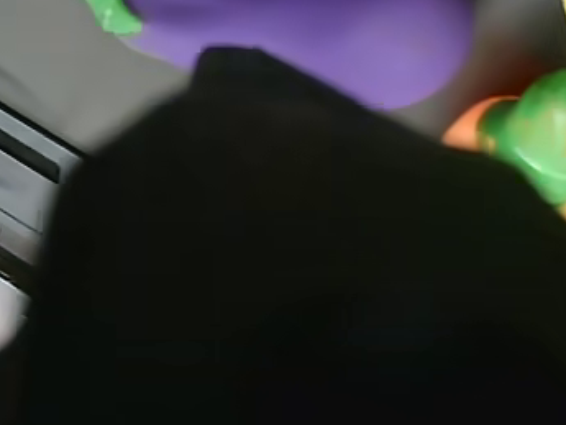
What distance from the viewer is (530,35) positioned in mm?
198

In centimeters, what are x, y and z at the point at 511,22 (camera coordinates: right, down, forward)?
(6.8, -5.7, 19.7)

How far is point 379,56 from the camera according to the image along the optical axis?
18.1 centimetres

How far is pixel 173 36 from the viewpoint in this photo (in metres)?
0.21

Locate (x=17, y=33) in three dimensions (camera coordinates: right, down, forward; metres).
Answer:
(-0.122, -0.080, 0.296)

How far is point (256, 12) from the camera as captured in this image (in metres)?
0.20

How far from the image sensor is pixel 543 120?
17.3 centimetres

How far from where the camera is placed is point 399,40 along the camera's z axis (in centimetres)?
17.7

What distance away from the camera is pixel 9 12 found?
28.5cm

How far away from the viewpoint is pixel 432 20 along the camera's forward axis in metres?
0.17

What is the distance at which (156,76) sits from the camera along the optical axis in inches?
11.20
